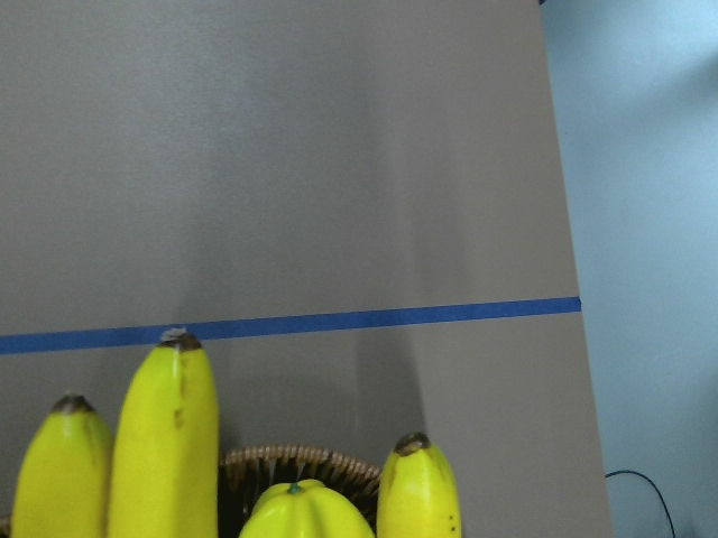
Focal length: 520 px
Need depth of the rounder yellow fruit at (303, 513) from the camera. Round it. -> approximately 8 inches
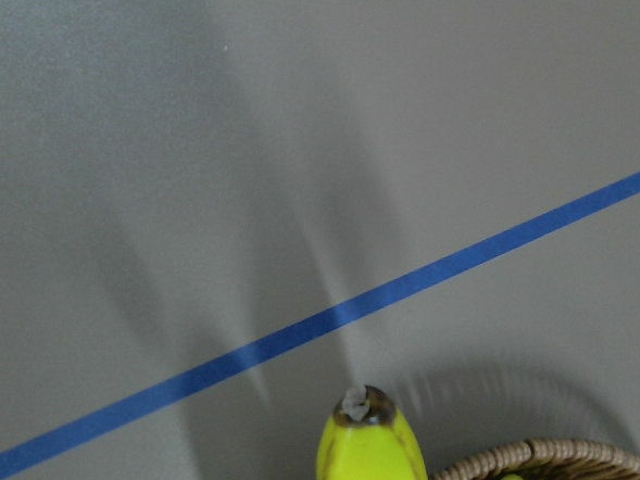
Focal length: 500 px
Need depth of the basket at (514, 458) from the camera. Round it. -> approximately 8 inches
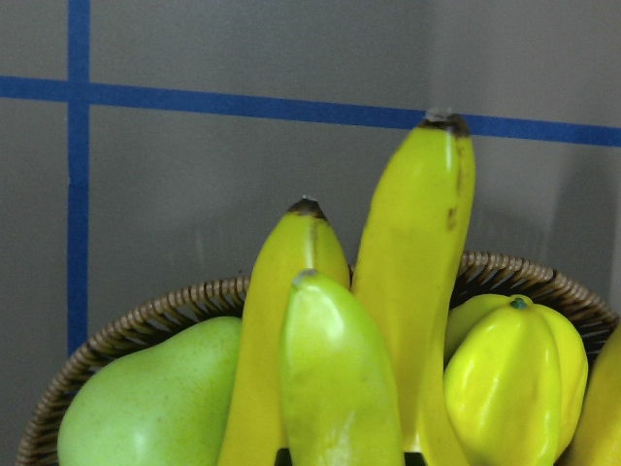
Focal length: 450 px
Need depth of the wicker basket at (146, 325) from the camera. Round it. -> approximately 8 inches
